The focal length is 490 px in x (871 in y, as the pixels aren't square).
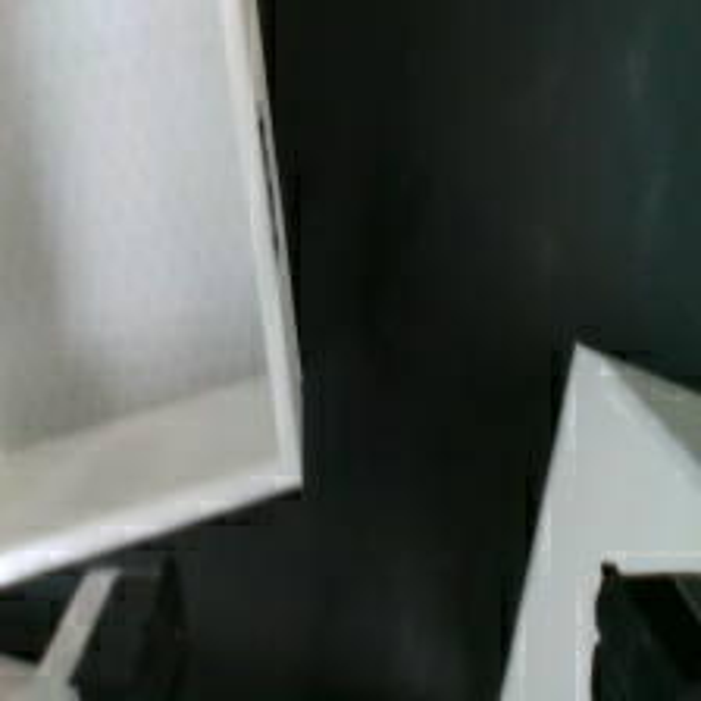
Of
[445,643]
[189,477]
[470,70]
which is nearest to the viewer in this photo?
[189,477]

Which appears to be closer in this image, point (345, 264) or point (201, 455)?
point (201, 455)

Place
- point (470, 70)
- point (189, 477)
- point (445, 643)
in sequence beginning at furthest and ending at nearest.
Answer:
1. point (445, 643)
2. point (470, 70)
3. point (189, 477)

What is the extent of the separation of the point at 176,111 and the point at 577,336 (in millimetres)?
146

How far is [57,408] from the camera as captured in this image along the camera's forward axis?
168 millimetres

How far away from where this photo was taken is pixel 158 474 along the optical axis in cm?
14.2

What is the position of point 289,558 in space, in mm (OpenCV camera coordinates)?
(-25, 45, 186)

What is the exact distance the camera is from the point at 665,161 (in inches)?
6.87

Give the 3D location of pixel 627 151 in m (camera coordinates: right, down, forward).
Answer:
(0.095, -0.038, 0.173)

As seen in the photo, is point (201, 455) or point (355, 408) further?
point (355, 408)

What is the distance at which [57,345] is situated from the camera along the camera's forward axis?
16.4 cm

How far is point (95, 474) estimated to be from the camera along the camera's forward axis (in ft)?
0.489

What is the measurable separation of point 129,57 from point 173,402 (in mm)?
64

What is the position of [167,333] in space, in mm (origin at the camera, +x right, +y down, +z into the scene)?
(-63, -2, 167)

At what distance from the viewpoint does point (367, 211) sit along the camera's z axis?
0.547ft

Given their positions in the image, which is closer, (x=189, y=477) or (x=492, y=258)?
(x=189, y=477)

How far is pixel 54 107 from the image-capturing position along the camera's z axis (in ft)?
0.498

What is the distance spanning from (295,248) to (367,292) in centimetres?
2.6

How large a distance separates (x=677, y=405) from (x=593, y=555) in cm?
4.4

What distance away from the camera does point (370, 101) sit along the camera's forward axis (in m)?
0.161

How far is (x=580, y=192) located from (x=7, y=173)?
18.7 centimetres

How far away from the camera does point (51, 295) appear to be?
6.35 inches

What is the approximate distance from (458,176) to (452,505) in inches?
2.75
